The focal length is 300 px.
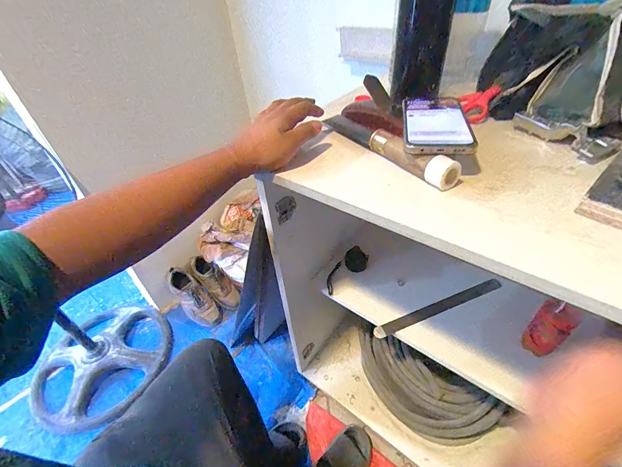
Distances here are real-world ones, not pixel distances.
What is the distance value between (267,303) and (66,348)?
0.825 meters

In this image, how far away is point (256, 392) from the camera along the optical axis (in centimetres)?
104.8

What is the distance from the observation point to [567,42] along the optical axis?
0.414m

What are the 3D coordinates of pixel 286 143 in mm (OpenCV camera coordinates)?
(-32, -119, 399)

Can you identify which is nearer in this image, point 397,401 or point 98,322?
point 397,401

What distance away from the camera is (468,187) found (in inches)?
14.01

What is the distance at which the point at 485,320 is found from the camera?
68.4cm

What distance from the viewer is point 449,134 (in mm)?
366

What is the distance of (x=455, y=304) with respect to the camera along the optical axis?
70.9cm

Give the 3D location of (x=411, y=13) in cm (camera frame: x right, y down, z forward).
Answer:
(15.9, -34.8, 48.2)

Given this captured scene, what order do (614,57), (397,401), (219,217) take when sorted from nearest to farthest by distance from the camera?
(614,57) < (397,401) < (219,217)

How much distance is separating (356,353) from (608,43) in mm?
931

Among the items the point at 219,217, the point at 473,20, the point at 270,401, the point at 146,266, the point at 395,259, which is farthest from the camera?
the point at 219,217

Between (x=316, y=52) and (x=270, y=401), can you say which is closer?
(x=316, y=52)

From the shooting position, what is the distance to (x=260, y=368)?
1.120 metres

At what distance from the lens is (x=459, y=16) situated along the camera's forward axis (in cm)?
49.4

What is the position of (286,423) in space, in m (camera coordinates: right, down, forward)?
(-0.078, 0.606, 0.969)

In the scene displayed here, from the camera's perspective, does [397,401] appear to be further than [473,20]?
Yes

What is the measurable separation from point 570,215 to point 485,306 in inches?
18.04

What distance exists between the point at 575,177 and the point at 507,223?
13.2 cm

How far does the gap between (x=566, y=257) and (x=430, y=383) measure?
668 mm

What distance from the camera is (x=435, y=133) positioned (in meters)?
0.372

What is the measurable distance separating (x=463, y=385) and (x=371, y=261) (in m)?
0.387
